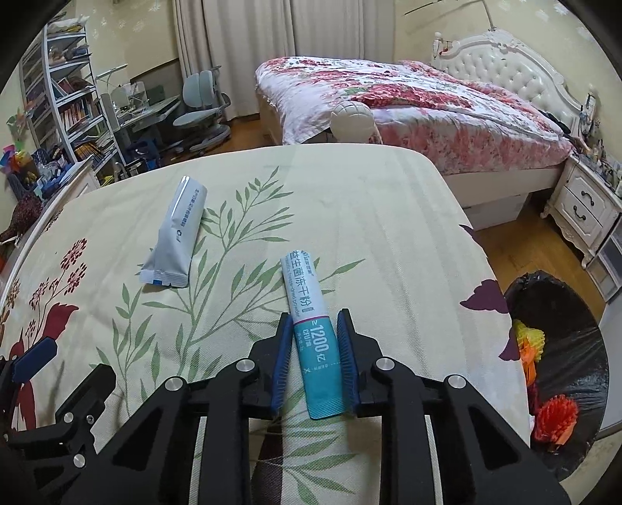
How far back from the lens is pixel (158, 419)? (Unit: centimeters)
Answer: 4.7 cm
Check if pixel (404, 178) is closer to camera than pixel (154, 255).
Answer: no
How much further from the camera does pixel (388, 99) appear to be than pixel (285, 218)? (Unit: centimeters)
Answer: 27.3 cm
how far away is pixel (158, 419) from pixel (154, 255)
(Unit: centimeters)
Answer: 12.8 cm
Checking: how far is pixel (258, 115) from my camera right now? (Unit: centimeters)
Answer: 230.7 cm
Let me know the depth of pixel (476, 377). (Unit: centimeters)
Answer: 9.9 cm
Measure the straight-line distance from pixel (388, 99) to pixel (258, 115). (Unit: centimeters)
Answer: 238.4 cm
